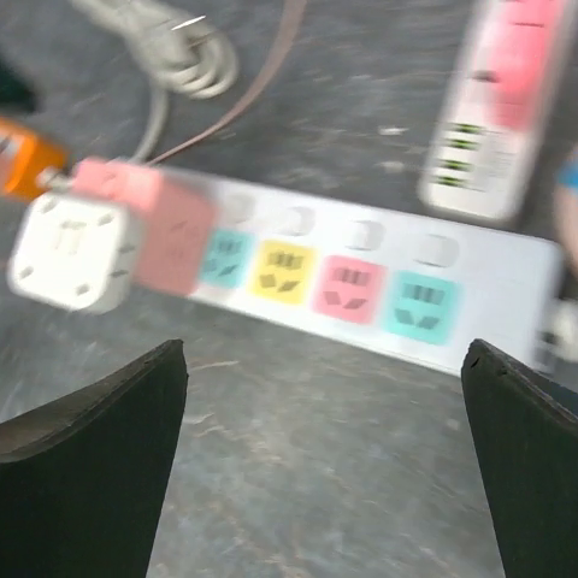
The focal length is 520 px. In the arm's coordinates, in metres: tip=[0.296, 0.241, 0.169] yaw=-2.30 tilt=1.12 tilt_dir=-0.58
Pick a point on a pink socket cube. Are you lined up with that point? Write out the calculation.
Pink socket cube: pixel (348, 294)
Spot straight below the gripper: (410, 376)
Offset right in the picture ≈ -0.028 m
Offset up in the picture ≈ 0.043 m
Picture right, in the arm's axes = (cos(yaw), sin(yaw)) = (cos(-2.30), sin(-2.30)) = (-0.666, -0.746)
Picture up, in the arm's axes = (-sin(yaw), cos(yaw)) = (0.746, -0.666)
Move = offset right · picture right + offset up · picture up = -0.028 · (-0.666, -0.746) + 0.043 · (0.746, -0.666) = (0.051, -0.008) m
Target = tip + move = (0.296, 0.241) + (0.051, -0.008) = (0.347, 0.233) m
Distance to move = √(0.051² + (-0.008)²) = 0.052 m
Lined up (within 0.02 m)? 0.052 ≥ 0.02, so no
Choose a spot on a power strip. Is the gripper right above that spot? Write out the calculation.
Power strip: pixel (401, 283)
Spot straight below the gripper: (410, 376)
Offset right in the picture ≈ 0.002 m
Offset up in the picture ≈ 0.047 m
Picture right, in the arm's axes = (cos(yaw), sin(yaw)) = (cos(-2.30), sin(-2.30)) = (-0.666, -0.746)
Picture up, in the arm's axes = (-sin(yaw), cos(yaw)) = (0.746, -0.666)
Move = offset right · picture right + offset up · picture up = 0.002 · (-0.666, -0.746) + 0.047 · (0.746, -0.666) = (0.034, -0.033) m
Target = tip + move = (0.296, 0.241) + (0.034, -0.033) = (0.330, 0.208) m
Distance to move = √(0.034² + (-0.033)²) = 0.047 m
Lined up (within 0.02 m)? 0.047 ≥ 0.02, so no
